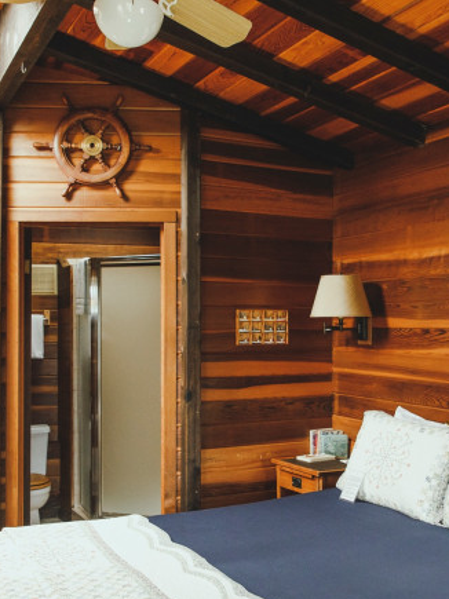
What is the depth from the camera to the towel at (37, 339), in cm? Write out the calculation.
Edge pixels: (38, 313), (37, 359)
Real span across the view ≈ 33.6 cm
Span in pixels = sqrt((38 - 37)^2 + (359 - 313)^2) = 46 px
Focal length ≈ 730 px
Distance = focal length * real span / span in pixels = 730 * 33.6 / 46 = 533.2 cm
